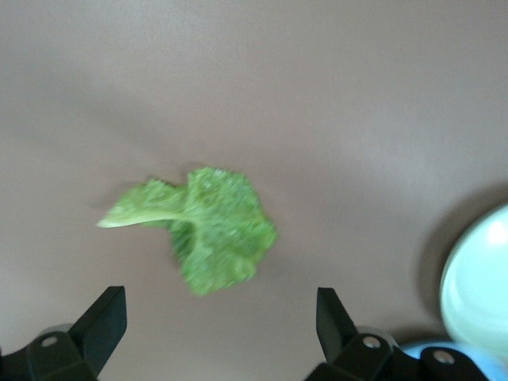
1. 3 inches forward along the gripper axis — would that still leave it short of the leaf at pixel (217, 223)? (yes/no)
Yes
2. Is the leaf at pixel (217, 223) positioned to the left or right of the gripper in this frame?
Left
